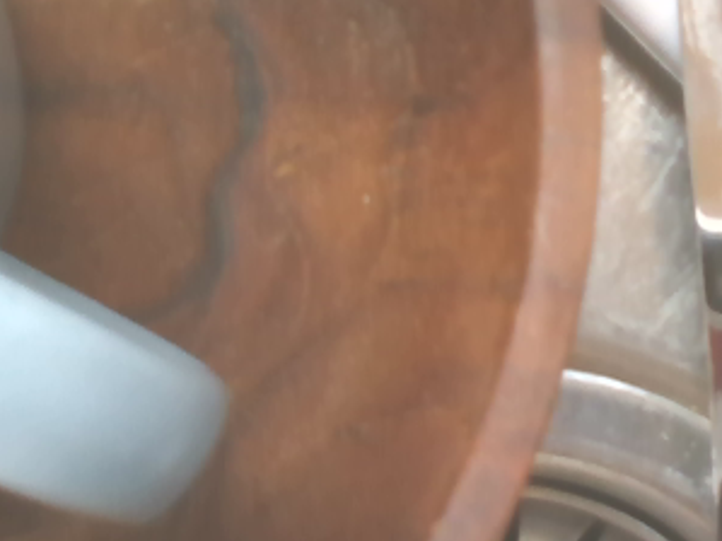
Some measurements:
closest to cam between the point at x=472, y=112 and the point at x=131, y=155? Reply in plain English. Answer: The point at x=472, y=112 is closer to the camera.
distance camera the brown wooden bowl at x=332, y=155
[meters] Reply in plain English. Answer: Maybe 0.173 metres.
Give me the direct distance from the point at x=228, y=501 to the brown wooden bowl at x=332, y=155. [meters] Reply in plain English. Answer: approx 0.042 metres
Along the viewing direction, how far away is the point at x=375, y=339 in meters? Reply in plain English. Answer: Close to 0.165 metres.
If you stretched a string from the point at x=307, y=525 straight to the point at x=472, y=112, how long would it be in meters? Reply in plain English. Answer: My estimate is 0.048 metres.
